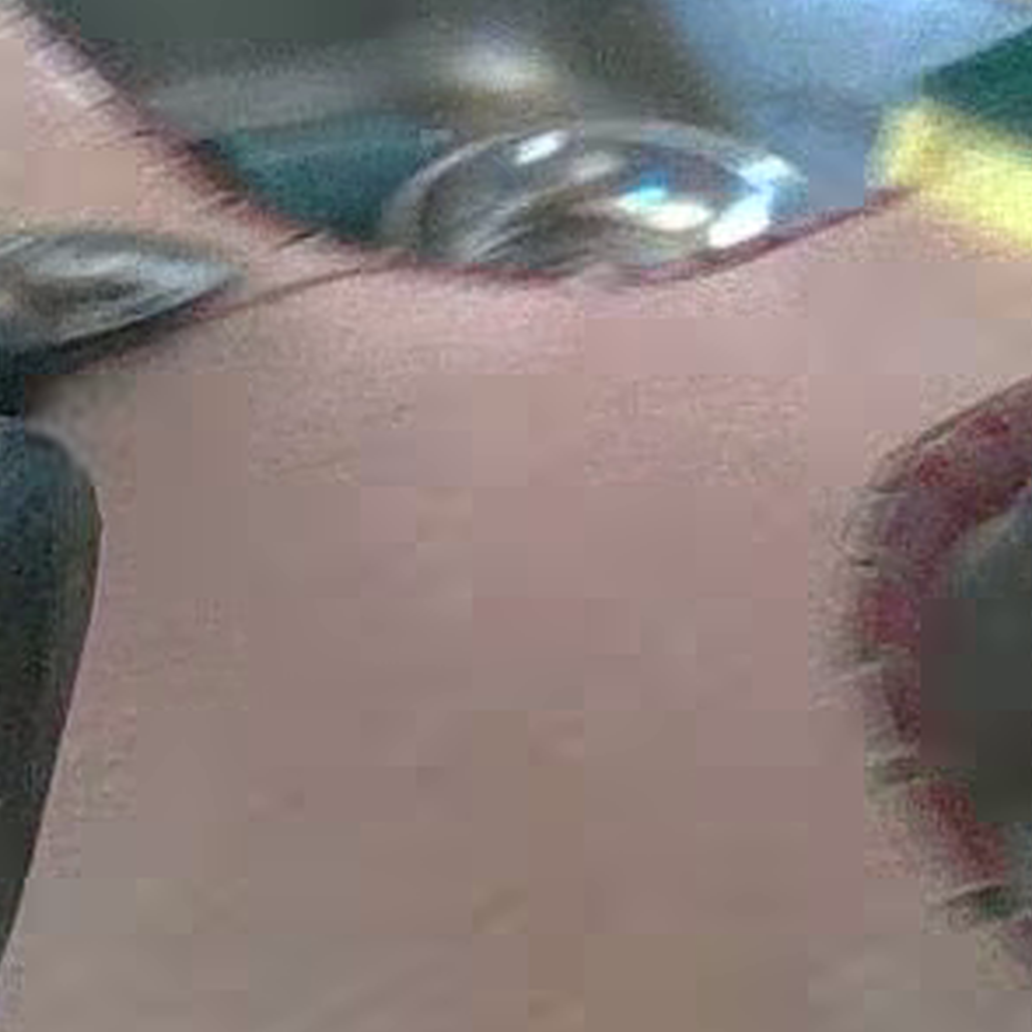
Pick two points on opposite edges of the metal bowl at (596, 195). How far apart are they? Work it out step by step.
Physical span ≈ 13.5 cm
Edge pixels: (397, 195), (806, 195)
Apparent span = 806 - 397 = 409 px
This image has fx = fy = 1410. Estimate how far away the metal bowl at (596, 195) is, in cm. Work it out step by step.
Depth = focal length · physical span / apparent span = 1410 · 13.5 / 409 = 46.5 cm
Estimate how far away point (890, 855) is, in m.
0.182
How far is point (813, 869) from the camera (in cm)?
18.0
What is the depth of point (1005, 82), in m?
0.325
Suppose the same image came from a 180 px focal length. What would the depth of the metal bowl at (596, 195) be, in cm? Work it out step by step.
Depth = focal length · physical span / apparent span = 180 · 13.5 / 409 = 5.9 cm
